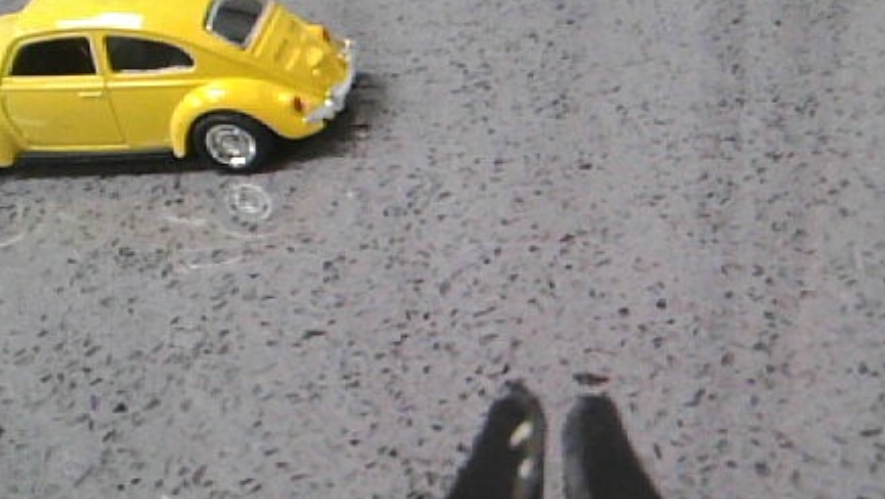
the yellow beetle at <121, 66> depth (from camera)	0.230 metres.
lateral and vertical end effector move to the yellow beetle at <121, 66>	Left 0.096 metres, then up 0.018 metres.
